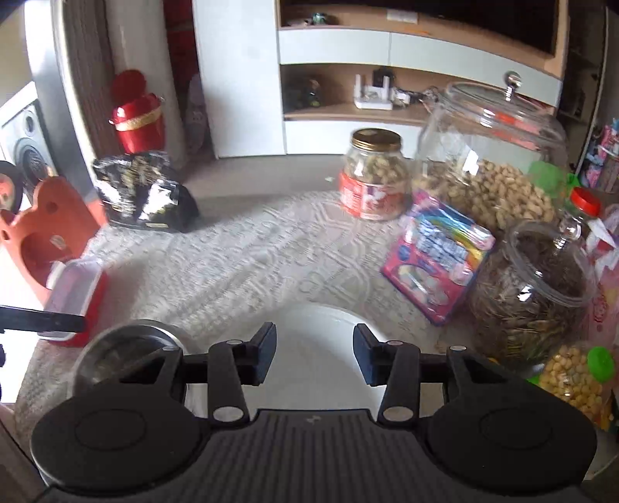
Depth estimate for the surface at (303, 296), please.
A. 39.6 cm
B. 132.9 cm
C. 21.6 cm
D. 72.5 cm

A

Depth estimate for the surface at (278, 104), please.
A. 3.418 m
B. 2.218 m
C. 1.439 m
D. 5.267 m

C

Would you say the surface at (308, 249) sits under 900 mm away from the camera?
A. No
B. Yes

B

